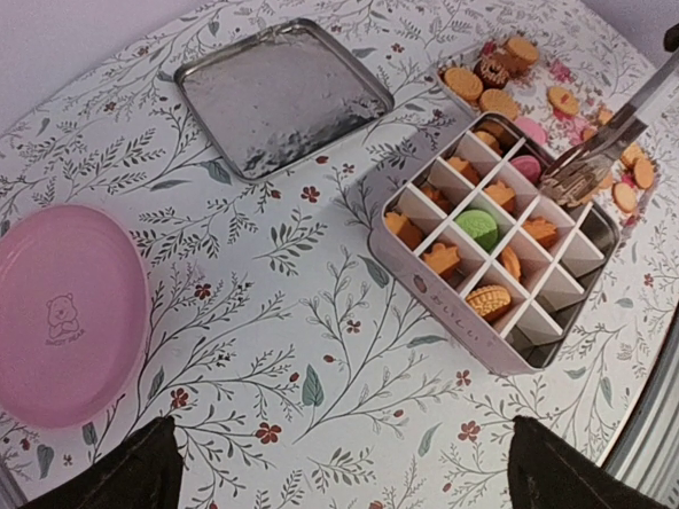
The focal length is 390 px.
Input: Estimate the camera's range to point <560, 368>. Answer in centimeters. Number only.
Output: 32
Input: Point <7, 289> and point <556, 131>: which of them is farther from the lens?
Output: point <556, 131>
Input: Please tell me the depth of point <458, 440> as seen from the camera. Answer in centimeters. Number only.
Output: 29
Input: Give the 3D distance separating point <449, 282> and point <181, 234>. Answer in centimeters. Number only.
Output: 23
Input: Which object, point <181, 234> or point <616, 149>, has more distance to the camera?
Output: point <181, 234>
